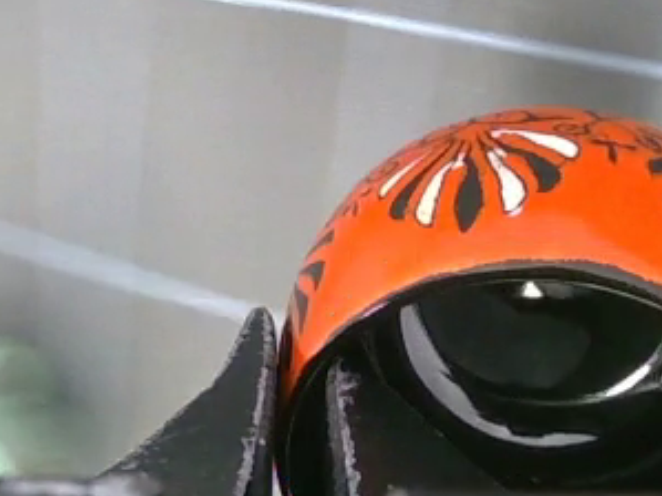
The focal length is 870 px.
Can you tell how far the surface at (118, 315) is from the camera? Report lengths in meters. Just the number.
0.356

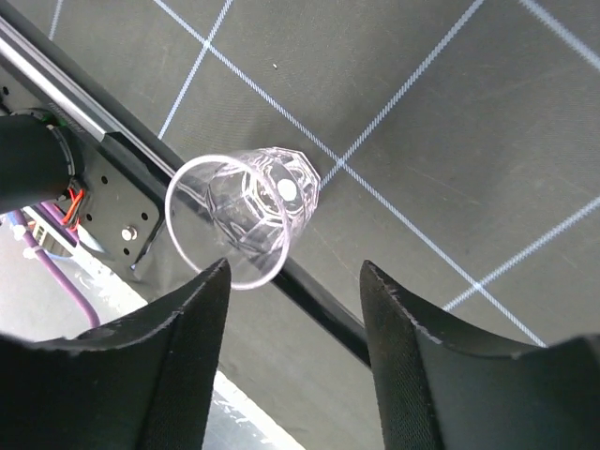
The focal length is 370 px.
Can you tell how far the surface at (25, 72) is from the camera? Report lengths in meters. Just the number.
0.263

